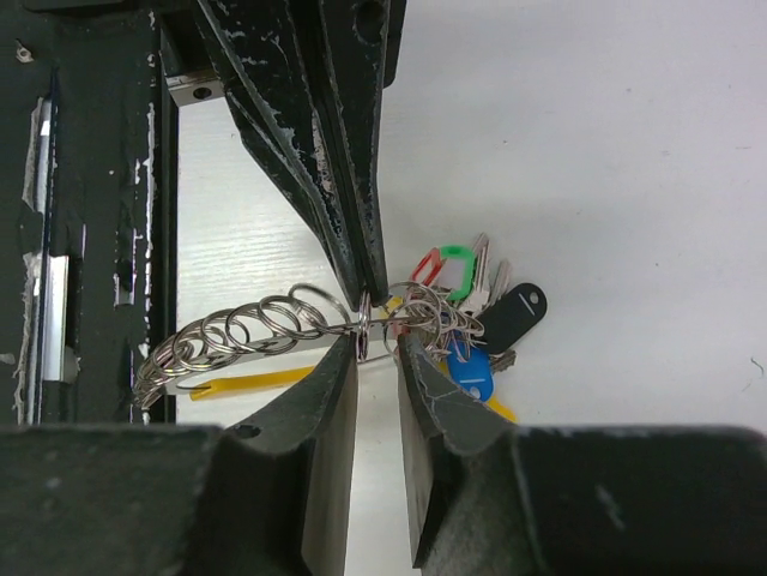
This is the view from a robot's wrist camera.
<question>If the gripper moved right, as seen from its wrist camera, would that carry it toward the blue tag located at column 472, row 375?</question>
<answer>yes</answer>
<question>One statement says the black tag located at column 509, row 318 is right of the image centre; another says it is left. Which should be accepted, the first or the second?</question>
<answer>the first</answer>
